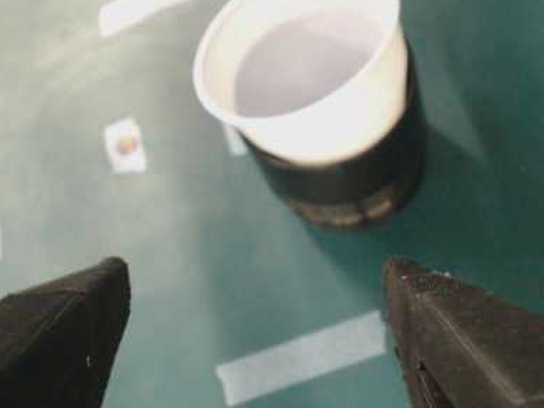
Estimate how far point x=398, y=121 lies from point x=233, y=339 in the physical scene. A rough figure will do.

Around 5 inches, point to point.

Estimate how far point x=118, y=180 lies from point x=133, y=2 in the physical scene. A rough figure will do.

Around 4 inches, point to point.

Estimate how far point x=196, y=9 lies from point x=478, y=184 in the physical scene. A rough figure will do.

Around 7 inches, point to point.

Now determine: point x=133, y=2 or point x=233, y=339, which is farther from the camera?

Point x=133, y=2 is farther.

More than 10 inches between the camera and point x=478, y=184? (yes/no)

Yes

